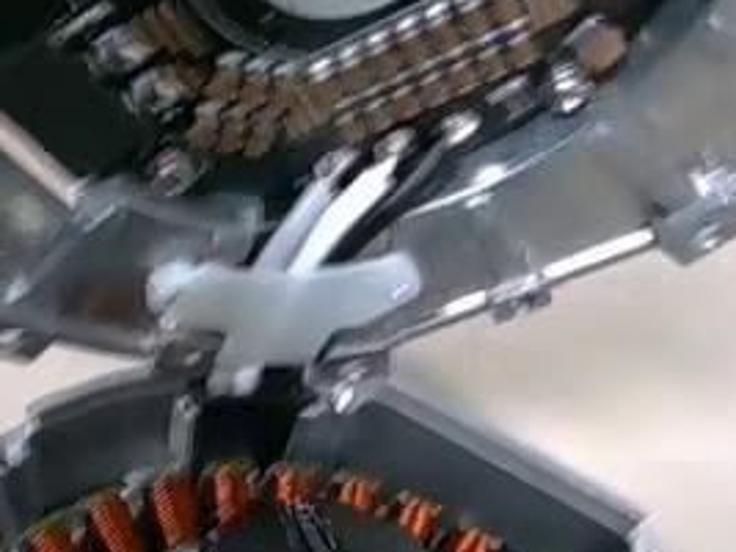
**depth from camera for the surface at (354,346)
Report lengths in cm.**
I'd say 10.7 cm.

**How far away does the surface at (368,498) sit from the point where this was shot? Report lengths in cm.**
Roughly 11.2 cm.

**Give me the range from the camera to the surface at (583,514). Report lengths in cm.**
Around 11.0 cm.

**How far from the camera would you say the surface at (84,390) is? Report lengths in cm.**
Roughly 10.4 cm.

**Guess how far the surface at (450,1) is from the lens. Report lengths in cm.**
Estimated at 8.5 cm.

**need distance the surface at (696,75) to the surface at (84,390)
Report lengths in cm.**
They're about 6.0 cm apart.

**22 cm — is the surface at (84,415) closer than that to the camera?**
Yes.

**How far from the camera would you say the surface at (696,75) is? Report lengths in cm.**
It's roughly 9.3 cm from the lens.

